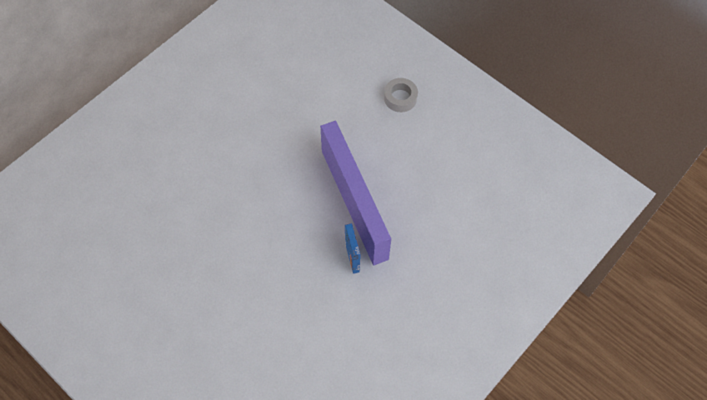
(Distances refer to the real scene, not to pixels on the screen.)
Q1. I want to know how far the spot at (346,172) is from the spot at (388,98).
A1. 18.5 cm.

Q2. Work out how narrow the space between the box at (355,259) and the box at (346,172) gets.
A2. 1.4 cm.

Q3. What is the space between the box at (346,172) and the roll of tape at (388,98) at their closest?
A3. 10.8 cm.

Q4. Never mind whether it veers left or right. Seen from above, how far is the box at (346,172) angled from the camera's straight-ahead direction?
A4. 23 deg.

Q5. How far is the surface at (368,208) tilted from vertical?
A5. 90 deg.

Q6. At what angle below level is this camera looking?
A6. 63 deg.

